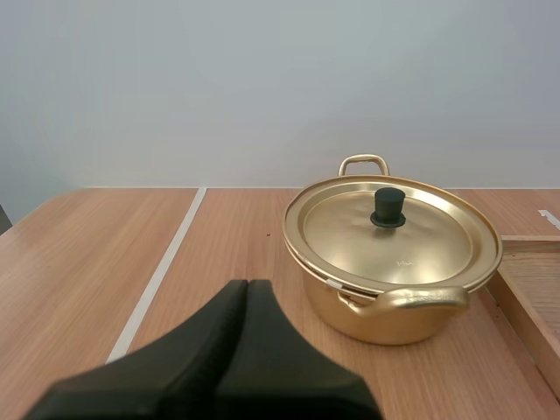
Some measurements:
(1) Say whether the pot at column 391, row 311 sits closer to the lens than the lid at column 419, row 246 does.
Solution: Yes
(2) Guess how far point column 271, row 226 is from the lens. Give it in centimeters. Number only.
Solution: 41.3
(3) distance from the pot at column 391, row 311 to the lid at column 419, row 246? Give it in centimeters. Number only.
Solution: 7.5
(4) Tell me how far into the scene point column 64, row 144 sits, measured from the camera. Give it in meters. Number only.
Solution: 0.478
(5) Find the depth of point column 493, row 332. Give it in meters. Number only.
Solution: 0.272
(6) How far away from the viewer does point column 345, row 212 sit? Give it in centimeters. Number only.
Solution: 29.8
